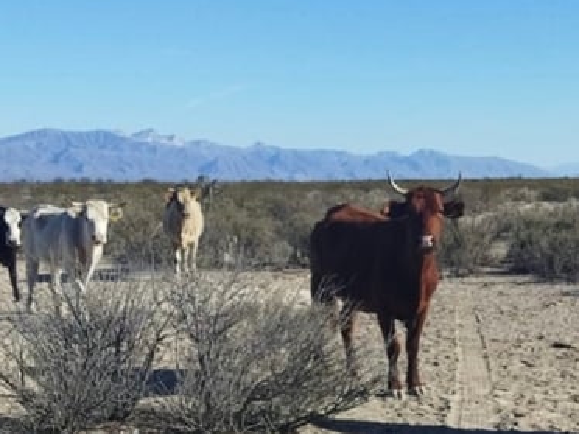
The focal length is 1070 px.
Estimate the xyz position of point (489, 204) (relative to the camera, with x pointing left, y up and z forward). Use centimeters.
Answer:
(-697, 45, 3674)

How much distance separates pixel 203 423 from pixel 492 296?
33.1ft

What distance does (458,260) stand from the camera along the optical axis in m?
20.5

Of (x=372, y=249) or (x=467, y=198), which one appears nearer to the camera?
(x=372, y=249)

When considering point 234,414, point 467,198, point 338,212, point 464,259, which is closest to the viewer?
point 234,414

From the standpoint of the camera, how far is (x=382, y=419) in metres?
8.52

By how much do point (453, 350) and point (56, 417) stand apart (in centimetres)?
553

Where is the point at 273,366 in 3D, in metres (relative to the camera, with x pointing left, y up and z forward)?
(0.12, -1.10, 7.84)

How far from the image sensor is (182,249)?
17621 mm

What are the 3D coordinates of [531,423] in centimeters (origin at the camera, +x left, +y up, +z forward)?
(-193, -165, 830)

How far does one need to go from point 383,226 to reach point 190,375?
3.08 m

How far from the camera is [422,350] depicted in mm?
11820

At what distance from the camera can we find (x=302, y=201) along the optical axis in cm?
3510

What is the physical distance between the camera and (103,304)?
323 inches

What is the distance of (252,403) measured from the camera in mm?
7733

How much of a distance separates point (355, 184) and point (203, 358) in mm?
52842

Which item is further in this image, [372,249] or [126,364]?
[372,249]

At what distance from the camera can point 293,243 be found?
23.5 metres

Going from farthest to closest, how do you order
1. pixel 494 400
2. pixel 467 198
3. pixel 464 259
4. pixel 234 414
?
pixel 467 198, pixel 464 259, pixel 494 400, pixel 234 414

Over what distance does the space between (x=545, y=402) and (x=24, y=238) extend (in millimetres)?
9410

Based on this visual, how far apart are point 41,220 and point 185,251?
2.61 m

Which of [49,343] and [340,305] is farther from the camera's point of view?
[340,305]

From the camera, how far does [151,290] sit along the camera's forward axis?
8403 millimetres
